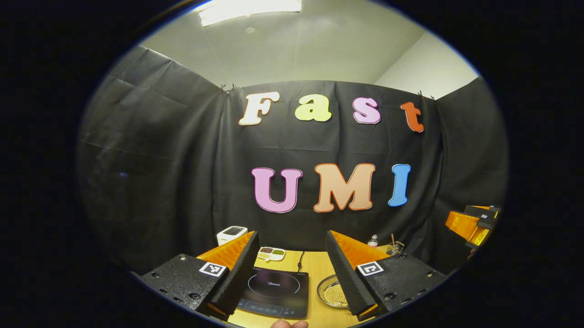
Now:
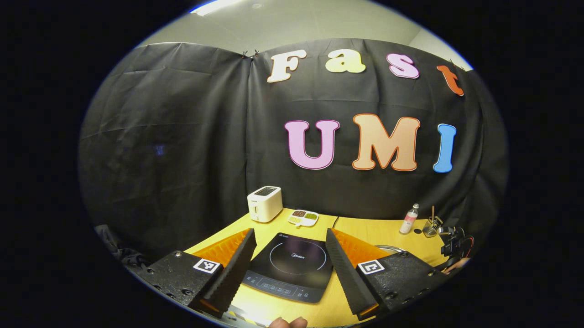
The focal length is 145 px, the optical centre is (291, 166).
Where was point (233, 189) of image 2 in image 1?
[200, 227]
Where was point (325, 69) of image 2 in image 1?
[294, 117]
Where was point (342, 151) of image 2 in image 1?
[304, 197]
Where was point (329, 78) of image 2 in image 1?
[296, 126]
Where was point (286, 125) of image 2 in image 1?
[253, 171]
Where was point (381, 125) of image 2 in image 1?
[339, 173]
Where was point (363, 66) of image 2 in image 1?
[329, 114]
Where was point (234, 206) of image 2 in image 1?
[202, 242]
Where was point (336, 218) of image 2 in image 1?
[301, 253]
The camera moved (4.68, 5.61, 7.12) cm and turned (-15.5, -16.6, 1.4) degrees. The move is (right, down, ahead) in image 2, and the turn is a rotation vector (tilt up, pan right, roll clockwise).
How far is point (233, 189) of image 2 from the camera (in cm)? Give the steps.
In image 1: (200, 227)
Lens distortion: too large to triangulate
Depth ~ 87.1 cm
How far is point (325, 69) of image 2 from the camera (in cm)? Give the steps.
In image 1: (294, 117)
Lens distortion: too large to triangulate
Depth ~ 64.6 cm
